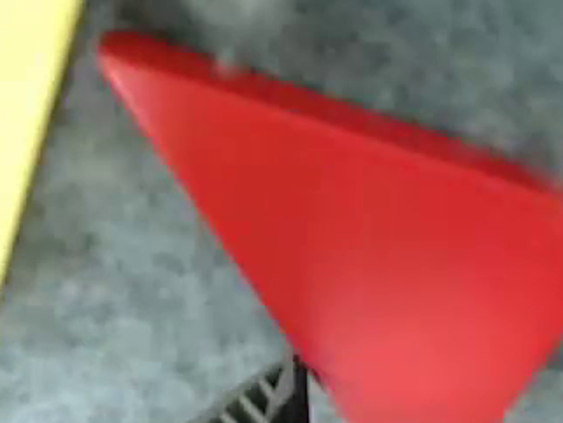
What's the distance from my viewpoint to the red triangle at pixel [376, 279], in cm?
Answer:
10.6 cm.
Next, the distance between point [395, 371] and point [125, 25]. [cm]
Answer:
I'd say 6.0 cm.
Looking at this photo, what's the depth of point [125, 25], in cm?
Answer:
9.0 cm from the camera.
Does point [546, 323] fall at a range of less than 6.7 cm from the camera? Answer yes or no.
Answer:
no
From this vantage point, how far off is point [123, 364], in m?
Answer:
It's about 0.121 m away.
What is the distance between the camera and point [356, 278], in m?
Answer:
Roughly 0.105 m from the viewpoint.
